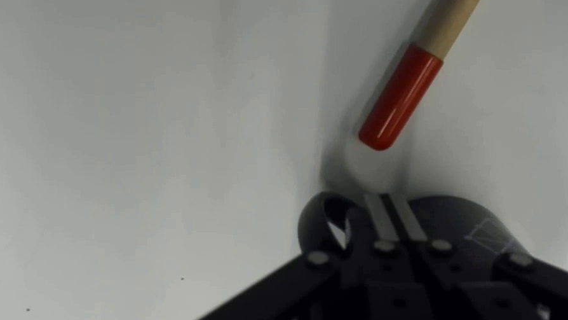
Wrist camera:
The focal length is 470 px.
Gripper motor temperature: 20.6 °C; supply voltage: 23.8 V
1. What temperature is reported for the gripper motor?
20.6 °C
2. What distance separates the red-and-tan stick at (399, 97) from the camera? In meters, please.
0.208 m.
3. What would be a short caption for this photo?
Red-tipped stick on a white surface
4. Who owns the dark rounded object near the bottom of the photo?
Can't tell from the photo
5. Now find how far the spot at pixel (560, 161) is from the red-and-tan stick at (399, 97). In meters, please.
0.087 m.
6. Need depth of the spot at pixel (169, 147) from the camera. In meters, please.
0.243 m.
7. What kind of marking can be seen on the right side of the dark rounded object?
Thin, pale lines
